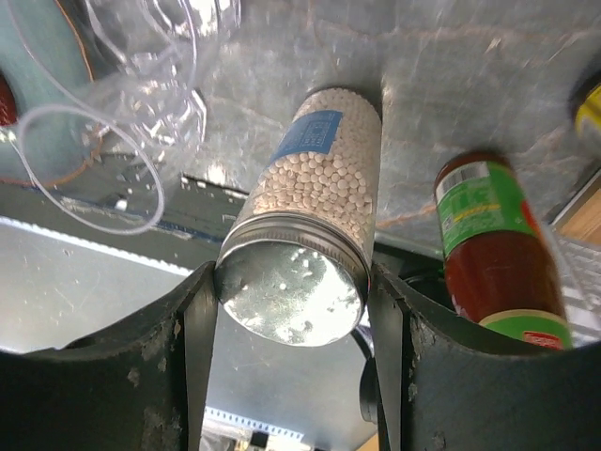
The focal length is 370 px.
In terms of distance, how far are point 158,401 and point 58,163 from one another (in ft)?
0.994

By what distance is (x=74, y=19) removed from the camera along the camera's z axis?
0.219 meters

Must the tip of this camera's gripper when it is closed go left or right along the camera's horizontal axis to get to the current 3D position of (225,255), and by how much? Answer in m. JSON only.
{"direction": "left", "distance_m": 0.024}

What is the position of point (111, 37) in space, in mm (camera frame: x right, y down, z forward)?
(-124, -124, 239)

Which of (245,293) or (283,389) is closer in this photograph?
(245,293)

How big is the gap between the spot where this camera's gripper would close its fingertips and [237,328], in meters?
0.322

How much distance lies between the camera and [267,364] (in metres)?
0.487

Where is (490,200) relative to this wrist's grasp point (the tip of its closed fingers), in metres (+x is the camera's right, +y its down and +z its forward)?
(0.108, -0.032, 0.053)

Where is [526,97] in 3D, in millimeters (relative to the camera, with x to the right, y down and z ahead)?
(136, -77, 217)

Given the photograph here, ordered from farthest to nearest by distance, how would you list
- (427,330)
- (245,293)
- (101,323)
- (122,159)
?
(101,323)
(122,159)
(245,293)
(427,330)

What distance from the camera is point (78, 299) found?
0.464 m

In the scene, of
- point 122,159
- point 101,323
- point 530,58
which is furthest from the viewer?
point 101,323

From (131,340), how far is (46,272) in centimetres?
45.3

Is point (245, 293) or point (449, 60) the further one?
point (449, 60)

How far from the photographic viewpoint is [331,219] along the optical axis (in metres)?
0.133

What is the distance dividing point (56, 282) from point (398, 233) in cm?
41.3

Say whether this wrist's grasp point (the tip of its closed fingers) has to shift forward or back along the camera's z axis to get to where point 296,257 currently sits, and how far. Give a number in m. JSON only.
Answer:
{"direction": "back", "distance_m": 0.025}

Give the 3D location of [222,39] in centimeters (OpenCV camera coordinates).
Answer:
(-4.8, -11.6, 22.7)

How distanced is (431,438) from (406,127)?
7.95 inches

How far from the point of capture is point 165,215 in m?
0.336

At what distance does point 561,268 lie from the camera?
28.9cm

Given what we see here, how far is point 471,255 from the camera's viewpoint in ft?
0.606

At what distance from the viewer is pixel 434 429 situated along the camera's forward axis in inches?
3.10

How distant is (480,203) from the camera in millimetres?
204

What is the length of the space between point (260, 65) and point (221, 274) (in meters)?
0.157

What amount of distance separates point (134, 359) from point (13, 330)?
664 mm

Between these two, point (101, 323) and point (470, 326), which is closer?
point (470, 326)
